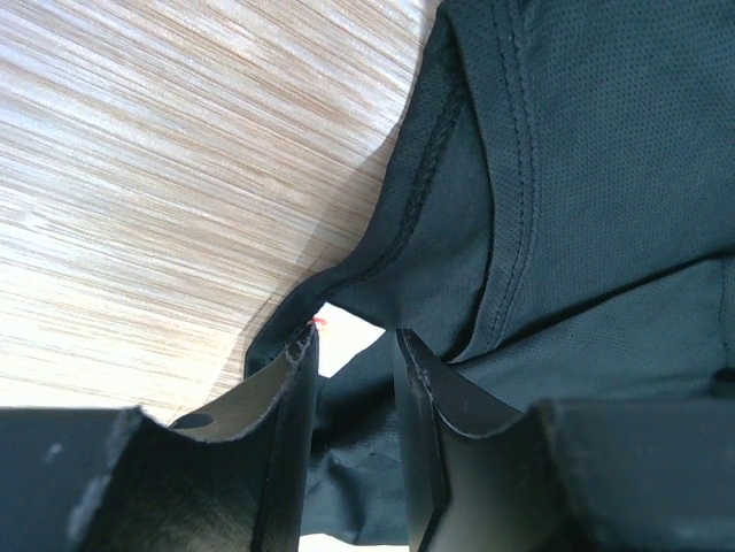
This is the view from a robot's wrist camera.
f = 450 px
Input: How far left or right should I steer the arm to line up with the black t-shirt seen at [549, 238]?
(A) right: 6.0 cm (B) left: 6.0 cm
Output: A
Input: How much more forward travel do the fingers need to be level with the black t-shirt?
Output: 1.8 cm
